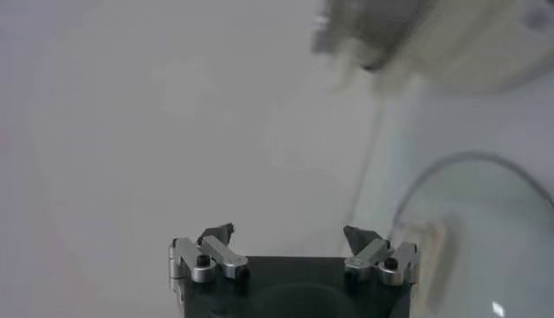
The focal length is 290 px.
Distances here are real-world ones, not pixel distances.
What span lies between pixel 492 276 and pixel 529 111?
0.175 m

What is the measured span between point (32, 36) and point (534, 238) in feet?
3.054

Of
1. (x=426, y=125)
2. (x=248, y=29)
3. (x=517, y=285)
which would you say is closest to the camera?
(x=517, y=285)

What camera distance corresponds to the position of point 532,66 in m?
0.271

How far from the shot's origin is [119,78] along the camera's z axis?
64.3cm

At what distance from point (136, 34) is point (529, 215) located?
2.437 ft

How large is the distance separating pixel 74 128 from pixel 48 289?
1.349 feet

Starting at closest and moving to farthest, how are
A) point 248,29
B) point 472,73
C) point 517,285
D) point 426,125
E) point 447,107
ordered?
point 517,285, point 472,73, point 447,107, point 426,125, point 248,29

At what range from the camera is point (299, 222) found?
68.9cm

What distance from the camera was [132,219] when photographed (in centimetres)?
68.4

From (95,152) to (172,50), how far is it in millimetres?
299

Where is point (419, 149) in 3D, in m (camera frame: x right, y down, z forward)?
(0.235, -0.017, 0.473)

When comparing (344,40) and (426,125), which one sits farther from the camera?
(426,125)

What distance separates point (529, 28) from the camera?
0.240m

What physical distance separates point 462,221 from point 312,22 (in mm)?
506

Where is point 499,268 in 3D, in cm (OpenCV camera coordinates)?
(22.6, 11.0, 28.7)

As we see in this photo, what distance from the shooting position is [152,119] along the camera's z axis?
0.657 m

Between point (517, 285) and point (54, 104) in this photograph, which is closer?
point (517, 285)

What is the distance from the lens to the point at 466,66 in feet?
0.958

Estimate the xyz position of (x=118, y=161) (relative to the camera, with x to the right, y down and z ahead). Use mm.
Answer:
(-377, 2, 666)

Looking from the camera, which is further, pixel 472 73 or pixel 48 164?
pixel 48 164

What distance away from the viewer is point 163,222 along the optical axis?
686 mm

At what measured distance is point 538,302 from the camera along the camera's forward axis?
0.247 metres
